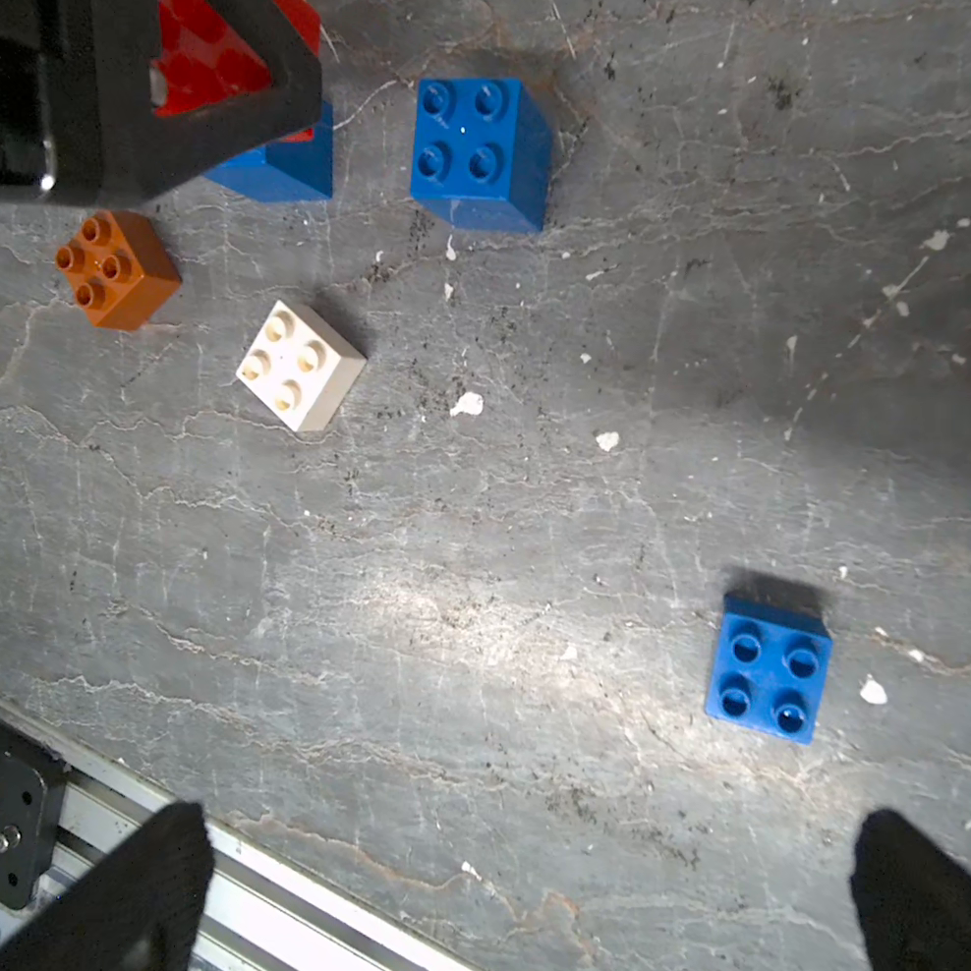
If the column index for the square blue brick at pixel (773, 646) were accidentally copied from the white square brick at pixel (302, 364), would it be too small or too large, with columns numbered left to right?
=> too small
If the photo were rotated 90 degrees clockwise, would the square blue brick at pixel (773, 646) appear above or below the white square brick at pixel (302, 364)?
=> below
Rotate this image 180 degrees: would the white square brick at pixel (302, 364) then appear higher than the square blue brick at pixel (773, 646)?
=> no
